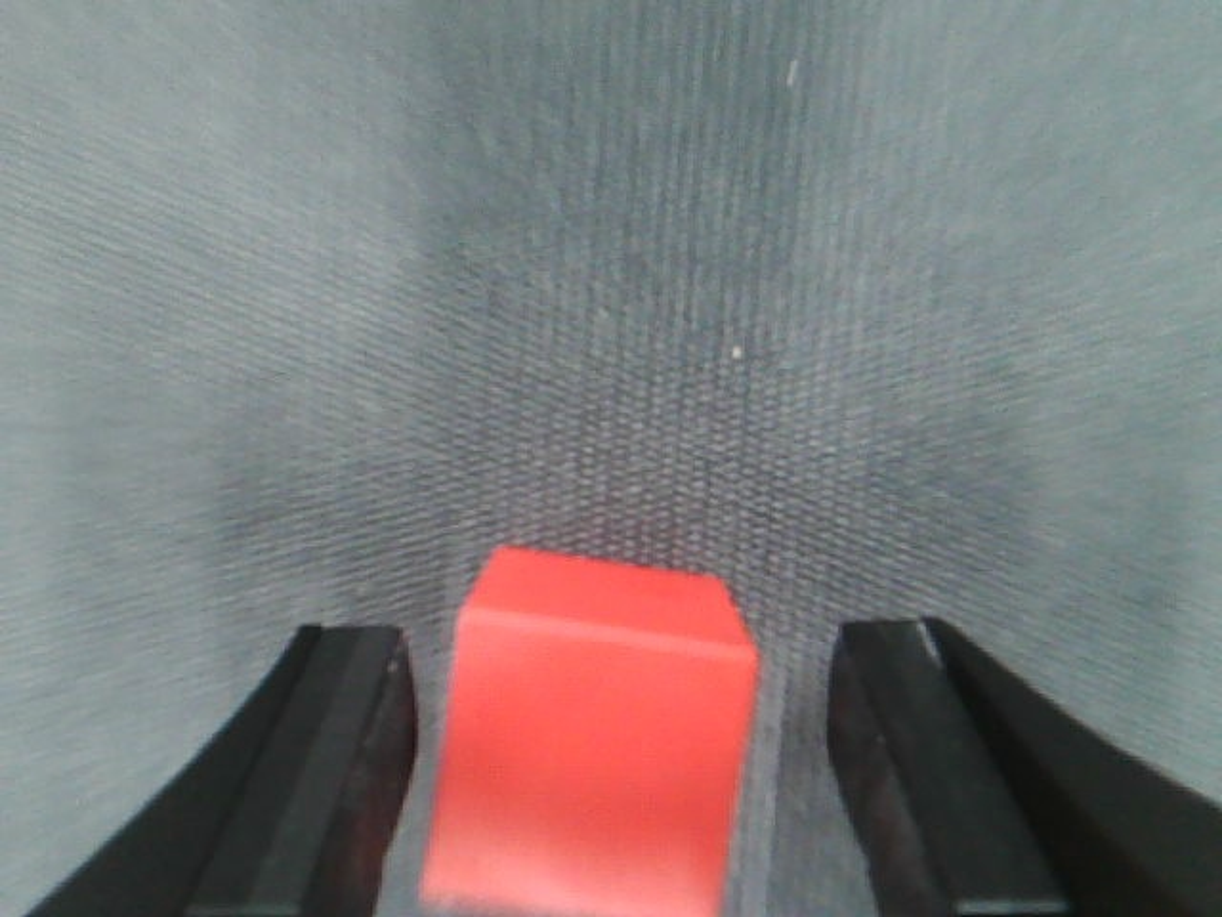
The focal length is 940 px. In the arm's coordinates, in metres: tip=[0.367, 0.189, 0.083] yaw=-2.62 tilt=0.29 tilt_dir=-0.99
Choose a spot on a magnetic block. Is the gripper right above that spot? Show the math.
Magnetic block: pixel (604, 677)
Spot straight below the gripper: (611, 663)
Gap right in the image ≈ -0.001 m
Gap up in the image ≈ 0.006 m
Image right, in the arm's axes = (cos(yaw), sin(yaw)) = (cos(-2.62), sin(-2.62)) = (-0.867, -0.498)
Image up, in the arm's axes = (-sin(yaw), cos(yaw)) = (0.498, -0.867)
Move = gap right * image right + gap up * image up = -0.001 * (-0.867, -0.498) + 0.006 * (0.498, -0.867) = (0.004, -0.005) m
Goal = tip + move = (0.367, 0.189) + (0.004, -0.005) = (0.371, 0.184) m
Distance to move = sqrt(0.004^2 + (-0.005)^2) = 0.006 m
Lined up (within 0.02 m)? 0.006 < 0.02, so yes
